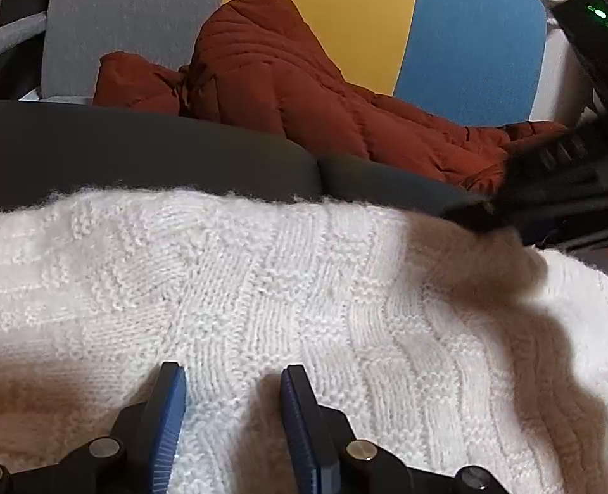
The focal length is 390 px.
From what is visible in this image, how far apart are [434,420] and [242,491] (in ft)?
0.228

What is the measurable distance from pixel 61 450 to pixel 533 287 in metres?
0.217

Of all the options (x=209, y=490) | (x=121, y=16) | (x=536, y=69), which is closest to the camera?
(x=209, y=490)

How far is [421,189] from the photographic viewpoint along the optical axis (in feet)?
0.932

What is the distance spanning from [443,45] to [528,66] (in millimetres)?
248

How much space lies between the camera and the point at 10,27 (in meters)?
0.470

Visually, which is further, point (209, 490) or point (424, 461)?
point (424, 461)

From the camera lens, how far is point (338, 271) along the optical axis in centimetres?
15.4

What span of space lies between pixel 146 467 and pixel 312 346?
0.075 metres

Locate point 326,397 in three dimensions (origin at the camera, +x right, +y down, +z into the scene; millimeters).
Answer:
(8, 47, 117)

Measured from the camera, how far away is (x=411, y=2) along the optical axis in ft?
2.127

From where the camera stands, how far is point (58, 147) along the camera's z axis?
19.7cm

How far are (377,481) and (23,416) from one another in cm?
9.6

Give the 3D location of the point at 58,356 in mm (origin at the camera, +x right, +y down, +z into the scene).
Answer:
(-73, 33, 96)

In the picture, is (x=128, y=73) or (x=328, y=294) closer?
(x=328, y=294)

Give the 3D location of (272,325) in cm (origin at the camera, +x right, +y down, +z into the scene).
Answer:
(-1.0, 2.7, 13.0)

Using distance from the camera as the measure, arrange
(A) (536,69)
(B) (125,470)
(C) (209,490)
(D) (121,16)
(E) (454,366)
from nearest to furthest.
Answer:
(B) (125,470) < (C) (209,490) < (E) (454,366) < (D) (121,16) < (A) (536,69)

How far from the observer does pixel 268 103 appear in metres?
0.423

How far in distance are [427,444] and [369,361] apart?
3.6 centimetres

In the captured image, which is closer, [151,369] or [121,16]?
[151,369]

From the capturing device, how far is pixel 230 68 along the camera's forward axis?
434 millimetres

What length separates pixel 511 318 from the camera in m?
0.166

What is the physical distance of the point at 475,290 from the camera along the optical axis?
171 mm
